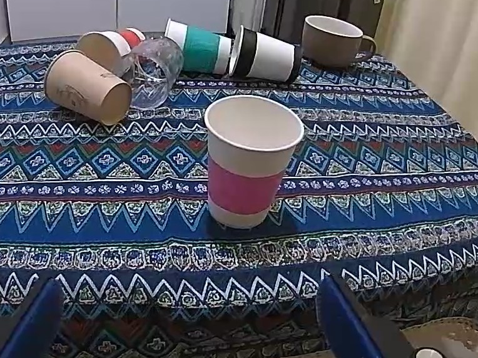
A tight bounding box around the brown paper cup seen at (x=77, y=84) must grow to also include the red-banded cup seen at (x=254, y=135). Which side edge has to be pushed outward, the left or right one?
Answer:
Right
Someone named the side of the red-banded cup seen at (x=254, y=135) that the brown paper cup seen at (x=77, y=84) is on and got it wrong. Which side did they name, right or left?
Answer:
Right
